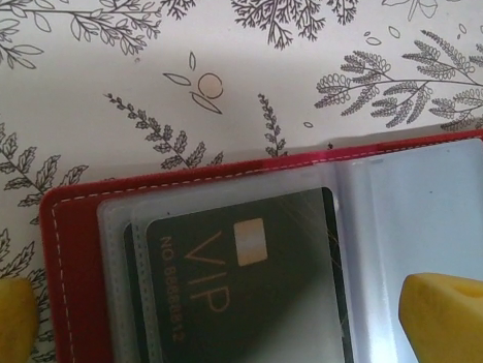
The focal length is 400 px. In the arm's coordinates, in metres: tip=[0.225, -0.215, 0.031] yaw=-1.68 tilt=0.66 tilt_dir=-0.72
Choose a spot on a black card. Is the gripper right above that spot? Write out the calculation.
Black card: pixel (243, 292)
Spot straight below the gripper: (222, 283)
Offset right in the picture: about 0.006 m
Offset up in the picture: about -0.003 m
Picture right, in the arm's axes = (cos(yaw), sin(yaw)) = (cos(-1.68), sin(-1.68)) = (-0.109, -0.994)
Picture up, in the arm's axes = (-sin(yaw), cos(yaw)) = (0.994, -0.109)
Move = offset right * picture right + offset up * picture up = 0.006 * (-0.109, -0.994) + (-0.003) * (0.994, -0.109) = (-0.004, -0.006) m
Target = tip + move = (0.225, -0.215) + (-0.004, -0.006) = (0.221, -0.221) m
Distance to move = sqrt((-0.004)^2 + (-0.006)^2) = 0.007 m
Lined up (within 0.02 m)? 0.007 < 0.02, so yes
